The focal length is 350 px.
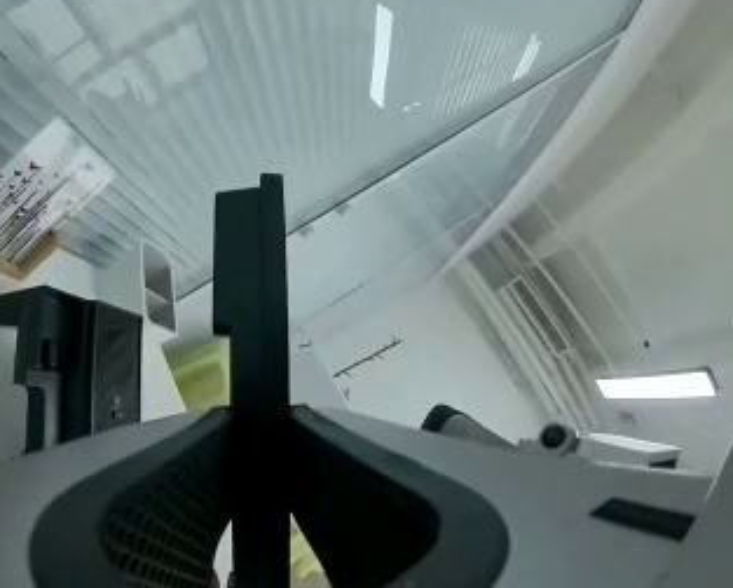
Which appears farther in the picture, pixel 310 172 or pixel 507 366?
pixel 507 366

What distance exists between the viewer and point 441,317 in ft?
13.323

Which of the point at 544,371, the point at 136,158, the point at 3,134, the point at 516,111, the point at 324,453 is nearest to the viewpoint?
the point at 324,453

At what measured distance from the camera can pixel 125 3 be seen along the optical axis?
0.591 feet

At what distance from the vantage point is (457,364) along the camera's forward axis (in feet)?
13.305

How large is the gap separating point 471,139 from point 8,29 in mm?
1035

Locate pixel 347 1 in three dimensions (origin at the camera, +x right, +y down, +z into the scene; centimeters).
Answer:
(0.0, -32.6, 32.5)

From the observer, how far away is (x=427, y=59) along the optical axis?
51.6 centimetres

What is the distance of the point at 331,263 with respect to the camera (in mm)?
1176

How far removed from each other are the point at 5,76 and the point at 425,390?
4103 mm

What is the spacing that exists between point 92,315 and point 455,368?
13.438ft

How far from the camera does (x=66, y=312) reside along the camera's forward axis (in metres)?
0.186

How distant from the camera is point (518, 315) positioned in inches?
151.19

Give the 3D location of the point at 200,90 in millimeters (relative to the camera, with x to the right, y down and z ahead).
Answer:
(-169, -220, 309)

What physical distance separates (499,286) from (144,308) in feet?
12.736

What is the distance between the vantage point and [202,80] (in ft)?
0.989

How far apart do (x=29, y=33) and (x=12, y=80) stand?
4.6 centimetres

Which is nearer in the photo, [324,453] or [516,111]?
[324,453]

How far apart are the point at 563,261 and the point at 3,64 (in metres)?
3.850

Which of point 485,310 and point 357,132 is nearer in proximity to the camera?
point 357,132

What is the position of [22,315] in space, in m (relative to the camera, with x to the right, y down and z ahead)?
(-0.212, 0.022, 0.156)

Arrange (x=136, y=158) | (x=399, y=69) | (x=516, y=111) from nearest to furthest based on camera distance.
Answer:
1. (x=136, y=158)
2. (x=399, y=69)
3. (x=516, y=111)

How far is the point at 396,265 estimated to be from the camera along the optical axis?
2000mm
